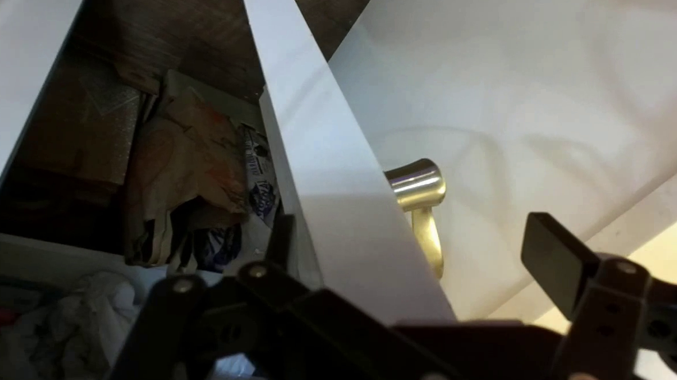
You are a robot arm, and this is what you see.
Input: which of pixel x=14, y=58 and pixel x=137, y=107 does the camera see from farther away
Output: Pixel x=137, y=107.
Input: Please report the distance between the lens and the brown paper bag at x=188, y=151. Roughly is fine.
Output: 846 mm.
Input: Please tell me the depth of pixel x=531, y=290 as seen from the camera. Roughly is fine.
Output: 543 mm.
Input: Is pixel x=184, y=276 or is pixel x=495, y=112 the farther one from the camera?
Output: Pixel x=495, y=112.
